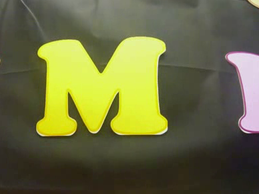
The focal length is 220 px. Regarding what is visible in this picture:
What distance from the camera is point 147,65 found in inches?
23.73

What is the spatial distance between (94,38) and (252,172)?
693 millimetres

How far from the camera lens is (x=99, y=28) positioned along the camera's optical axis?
628 millimetres

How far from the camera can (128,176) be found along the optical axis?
1.825 feet

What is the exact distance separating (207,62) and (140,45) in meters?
0.209

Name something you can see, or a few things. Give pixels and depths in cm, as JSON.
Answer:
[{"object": "creased black cloth wall", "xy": [125, 181], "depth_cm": 55.7}]

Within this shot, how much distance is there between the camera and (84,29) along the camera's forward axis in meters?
0.625

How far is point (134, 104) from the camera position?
57.8cm

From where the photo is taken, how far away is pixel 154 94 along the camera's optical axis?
1.923 feet

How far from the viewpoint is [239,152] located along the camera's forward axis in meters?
0.581

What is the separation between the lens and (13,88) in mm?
579

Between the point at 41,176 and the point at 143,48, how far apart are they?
1.700 ft

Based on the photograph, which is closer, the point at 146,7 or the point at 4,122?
the point at 4,122

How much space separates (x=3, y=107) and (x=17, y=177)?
248mm

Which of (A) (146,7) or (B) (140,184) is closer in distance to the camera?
(B) (140,184)

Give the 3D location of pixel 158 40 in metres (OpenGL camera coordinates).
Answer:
(0.086, 0.196, -0.625)

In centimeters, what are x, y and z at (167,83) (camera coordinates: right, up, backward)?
(10.5, 4.5, -59.9)
